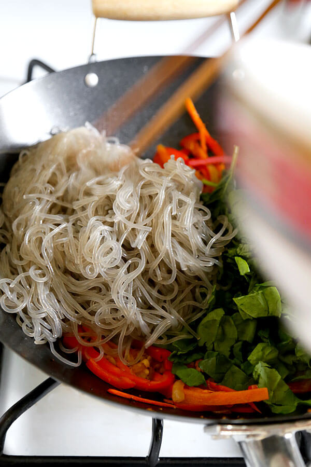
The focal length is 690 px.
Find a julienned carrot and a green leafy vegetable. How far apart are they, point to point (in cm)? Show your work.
Julienned carrot: at (224, 396), depth ~ 50.2 cm
Green leafy vegetable: at (259, 303), depth ~ 52.3 cm
Offset across the image ~ 7.2 cm
Depth offset = 52.3 - 50.2 = 2.1 cm
Distance = sqrt(offset across the image**2 + depth offset**2) = sqrt(7.2**2 + 2.1**2) = 7.5 cm
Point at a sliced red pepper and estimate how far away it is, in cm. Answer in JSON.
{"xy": [125, 370], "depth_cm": 53.9}
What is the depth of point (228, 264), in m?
0.581
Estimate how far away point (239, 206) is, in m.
0.598
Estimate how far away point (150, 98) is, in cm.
70.8
